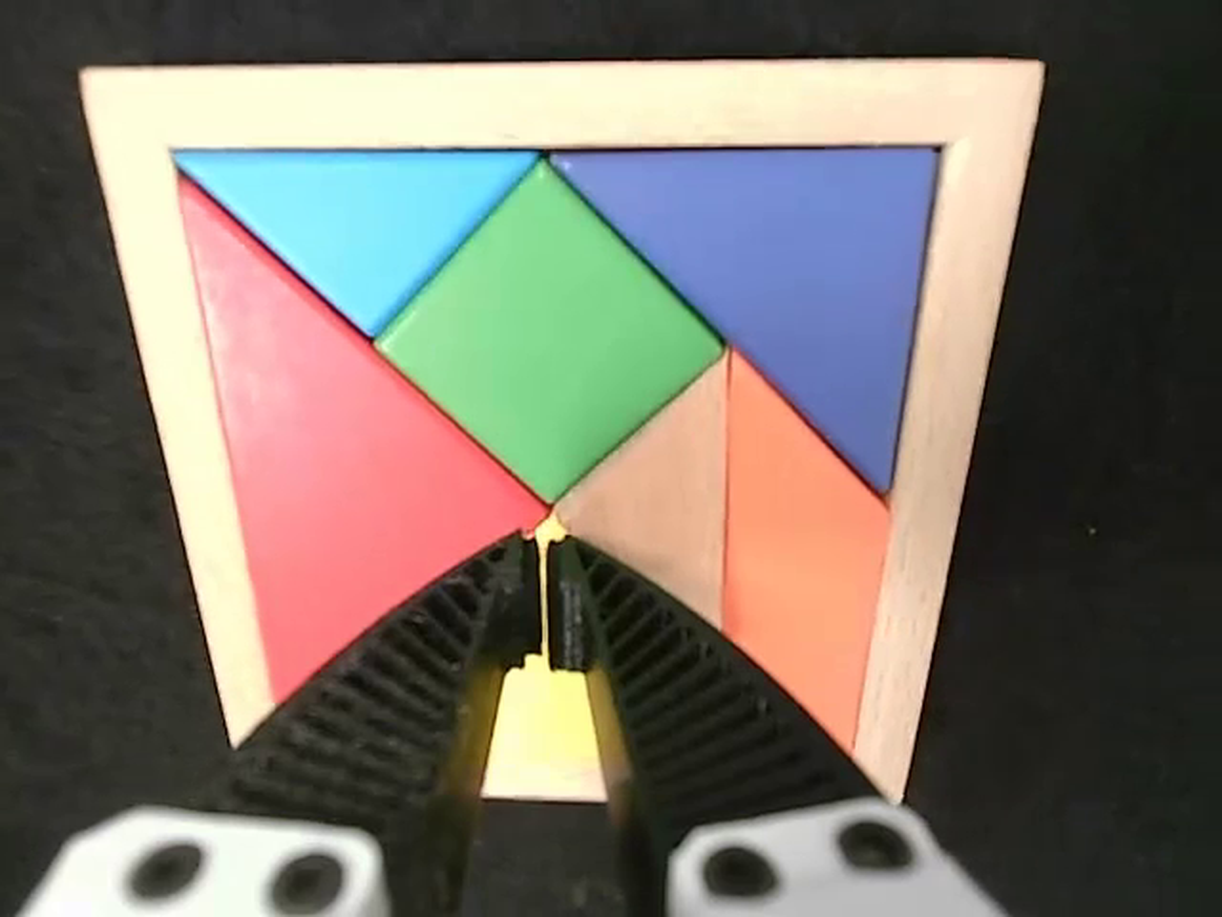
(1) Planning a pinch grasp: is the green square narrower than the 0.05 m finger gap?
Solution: Yep
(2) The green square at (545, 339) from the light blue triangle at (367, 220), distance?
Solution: Approximately 0.03 m
